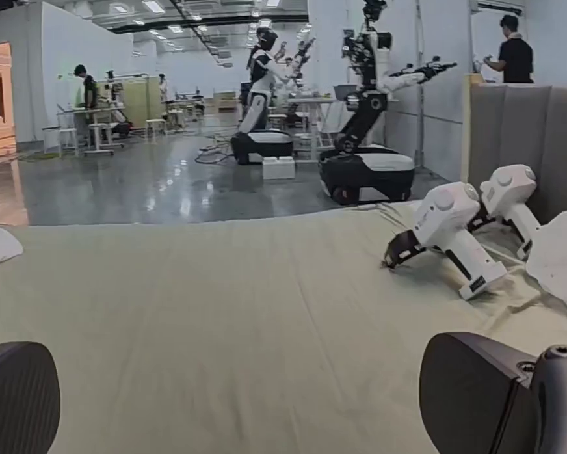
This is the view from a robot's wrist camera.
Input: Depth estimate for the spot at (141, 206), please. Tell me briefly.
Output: About 2.90 m.
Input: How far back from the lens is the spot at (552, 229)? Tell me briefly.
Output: Depth: 0.59 m.
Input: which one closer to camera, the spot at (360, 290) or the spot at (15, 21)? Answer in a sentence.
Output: The spot at (360, 290) sits closer.
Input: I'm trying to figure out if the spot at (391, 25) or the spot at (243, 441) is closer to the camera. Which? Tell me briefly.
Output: Going with the spot at (243, 441).
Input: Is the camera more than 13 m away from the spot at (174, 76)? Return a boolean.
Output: False
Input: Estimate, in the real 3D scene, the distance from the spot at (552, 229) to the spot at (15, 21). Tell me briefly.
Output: Best guess: 8.02 m.
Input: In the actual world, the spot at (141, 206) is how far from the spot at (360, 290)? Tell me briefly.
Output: Just about 2.61 m.
